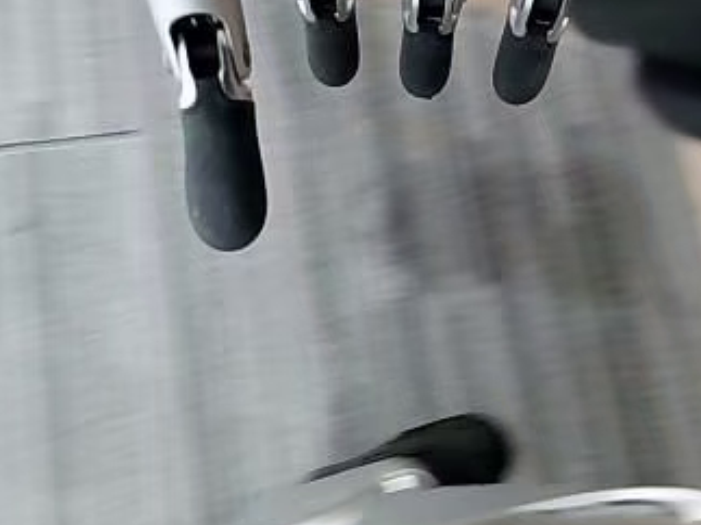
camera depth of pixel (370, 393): 58.4 centimeters.
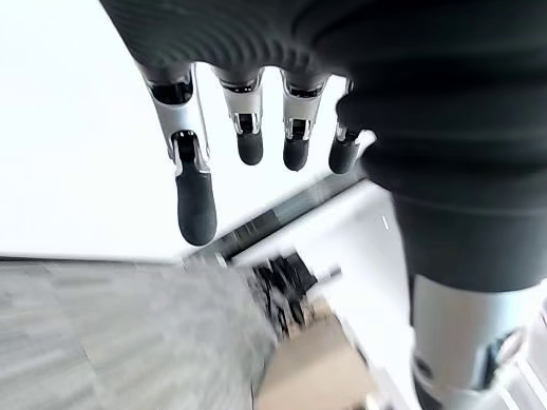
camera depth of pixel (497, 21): 4.1 centimeters.
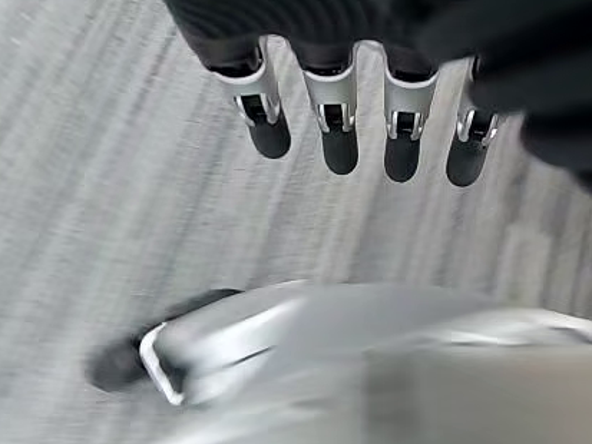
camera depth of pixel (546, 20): 6.8 centimeters.
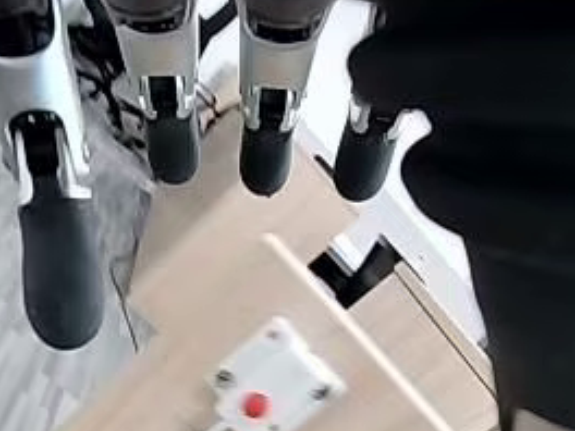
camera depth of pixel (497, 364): 6.6 centimeters.
